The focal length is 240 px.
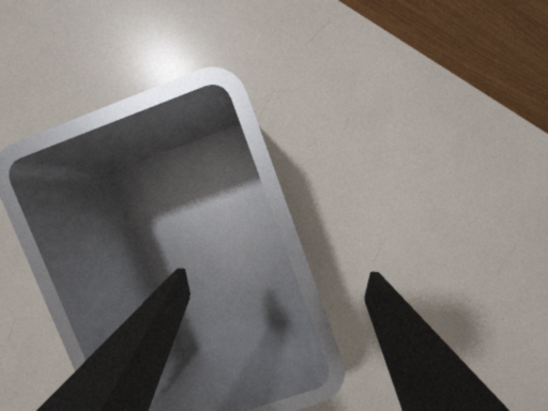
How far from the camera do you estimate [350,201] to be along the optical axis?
6.34 inches

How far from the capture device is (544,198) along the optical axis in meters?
0.157

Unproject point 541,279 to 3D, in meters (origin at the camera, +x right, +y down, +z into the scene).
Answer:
(0.176, 0.049, 0.161)

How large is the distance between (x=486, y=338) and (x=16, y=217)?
0.272 m

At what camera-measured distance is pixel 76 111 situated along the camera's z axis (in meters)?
0.162

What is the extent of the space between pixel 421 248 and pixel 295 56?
150mm

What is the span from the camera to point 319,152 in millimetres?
159

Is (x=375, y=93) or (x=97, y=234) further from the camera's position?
(x=375, y=93)

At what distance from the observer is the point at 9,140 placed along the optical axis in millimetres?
165

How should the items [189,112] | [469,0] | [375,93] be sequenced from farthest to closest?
[469,0], [375,93], [189,112]

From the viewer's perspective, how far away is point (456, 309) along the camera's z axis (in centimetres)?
16.4

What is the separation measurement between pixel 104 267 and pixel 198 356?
0.269ft

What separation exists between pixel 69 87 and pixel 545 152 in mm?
311

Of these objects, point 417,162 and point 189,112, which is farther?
point 417,162

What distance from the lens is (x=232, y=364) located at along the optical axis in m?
0.139

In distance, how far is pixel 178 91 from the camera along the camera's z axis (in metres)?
0.096

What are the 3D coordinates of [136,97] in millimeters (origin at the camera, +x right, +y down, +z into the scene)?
(-54, -43, 97)

